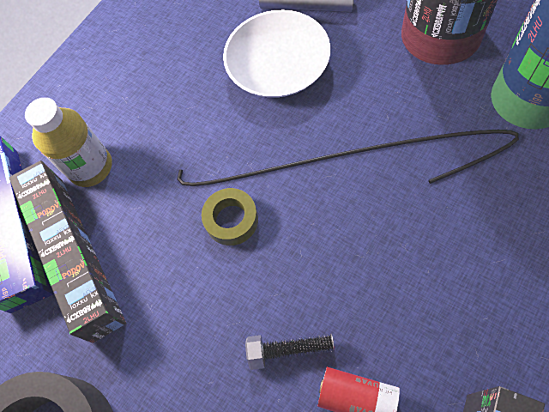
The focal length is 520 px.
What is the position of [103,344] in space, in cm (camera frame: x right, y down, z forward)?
(-16.3, 13.2, 48.8)

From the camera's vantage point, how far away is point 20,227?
505mm

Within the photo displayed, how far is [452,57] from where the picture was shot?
565 mm

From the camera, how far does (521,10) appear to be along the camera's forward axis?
59.6 cm

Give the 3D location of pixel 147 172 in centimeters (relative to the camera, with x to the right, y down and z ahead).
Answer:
(-13.8, -3.6, 55.8)

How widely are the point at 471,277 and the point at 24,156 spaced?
0.491m

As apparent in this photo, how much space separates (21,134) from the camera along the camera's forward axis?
594mm

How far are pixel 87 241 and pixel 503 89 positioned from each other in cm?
44.3

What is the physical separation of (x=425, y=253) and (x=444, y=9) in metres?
0.235

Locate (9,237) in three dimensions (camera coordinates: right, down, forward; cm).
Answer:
(-26.1, 3.1, 50.2)

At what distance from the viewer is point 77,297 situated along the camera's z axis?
1.500ft

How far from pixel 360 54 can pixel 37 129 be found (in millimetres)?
354

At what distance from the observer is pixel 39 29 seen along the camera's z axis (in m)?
1.924

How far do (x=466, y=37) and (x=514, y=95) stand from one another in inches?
3.17

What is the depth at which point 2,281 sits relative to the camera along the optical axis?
48.4 cm

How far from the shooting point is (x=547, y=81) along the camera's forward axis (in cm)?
46.9

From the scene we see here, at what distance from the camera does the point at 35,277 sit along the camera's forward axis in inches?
19.16

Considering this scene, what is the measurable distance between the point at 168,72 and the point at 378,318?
36.6cm
